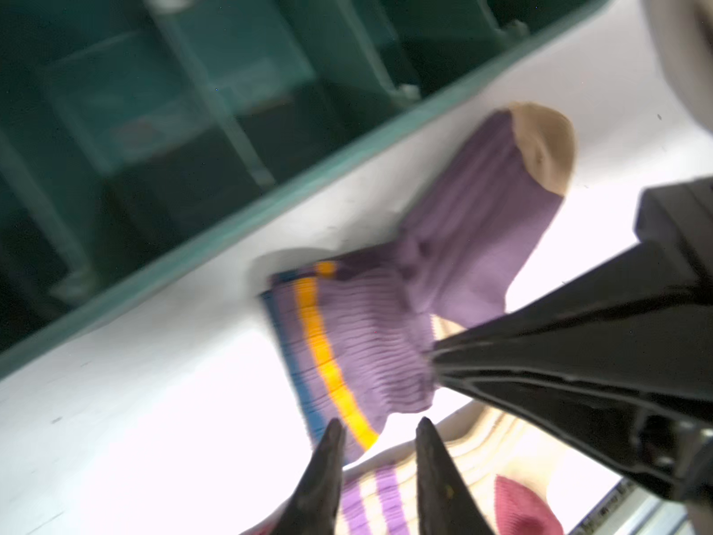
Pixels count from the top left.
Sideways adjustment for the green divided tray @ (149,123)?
Left 11.3 cm

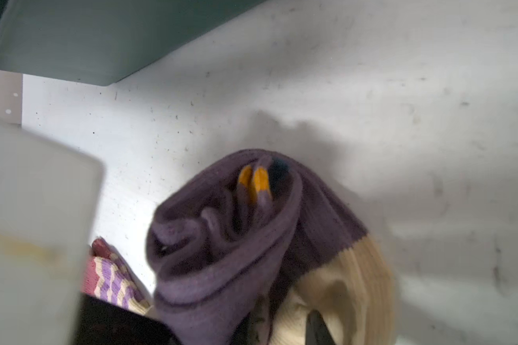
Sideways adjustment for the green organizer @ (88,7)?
Left 8.6 cm

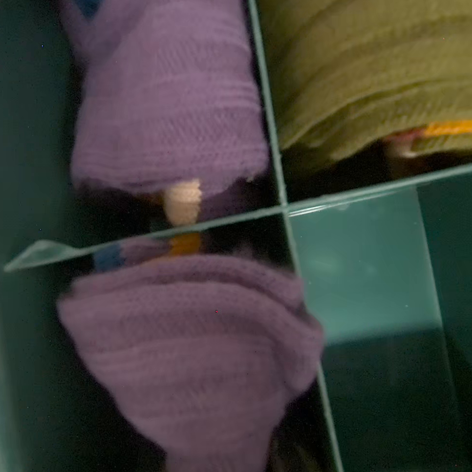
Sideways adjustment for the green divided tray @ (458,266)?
Right 8.4 cm

